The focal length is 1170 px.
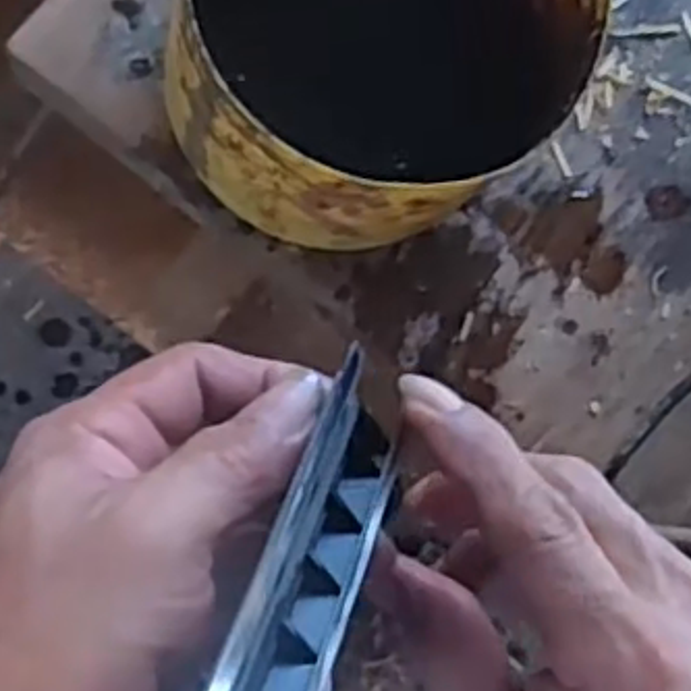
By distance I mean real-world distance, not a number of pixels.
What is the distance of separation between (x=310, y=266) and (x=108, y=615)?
1.068 feet

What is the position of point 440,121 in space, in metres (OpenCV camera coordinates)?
(0.046, -0.109, 0.575)

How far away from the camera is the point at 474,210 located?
572 millimetres

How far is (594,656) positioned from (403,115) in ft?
1.151

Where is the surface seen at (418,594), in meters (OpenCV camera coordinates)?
(0.020, 0.069, 0.323)

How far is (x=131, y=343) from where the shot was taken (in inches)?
48.71

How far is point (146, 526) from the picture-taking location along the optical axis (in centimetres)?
25.3

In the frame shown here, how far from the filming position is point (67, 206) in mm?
1322

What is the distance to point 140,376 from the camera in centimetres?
30.1

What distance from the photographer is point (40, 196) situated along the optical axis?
4.313 feet

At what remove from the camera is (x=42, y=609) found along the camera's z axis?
0.813 feet

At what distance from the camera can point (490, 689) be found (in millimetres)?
310

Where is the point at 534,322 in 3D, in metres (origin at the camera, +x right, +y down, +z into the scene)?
(0.090, -0.011, 0.571)

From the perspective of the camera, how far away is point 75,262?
133.3 centimetres
